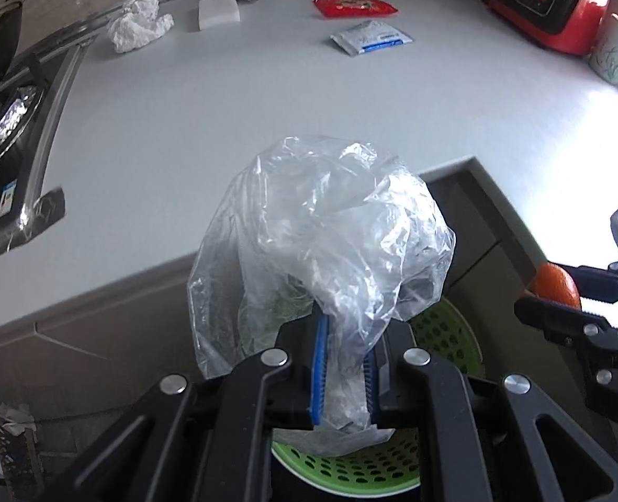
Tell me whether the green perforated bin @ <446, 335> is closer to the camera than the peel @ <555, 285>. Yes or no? No.
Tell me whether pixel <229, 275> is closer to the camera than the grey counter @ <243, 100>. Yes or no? Yes.
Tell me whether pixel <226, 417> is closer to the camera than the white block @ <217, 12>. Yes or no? Yes.
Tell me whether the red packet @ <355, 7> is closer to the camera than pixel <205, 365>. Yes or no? No.
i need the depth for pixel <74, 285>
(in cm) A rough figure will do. 21 cm.
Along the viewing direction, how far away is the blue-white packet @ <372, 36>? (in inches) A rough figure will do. 13 in.
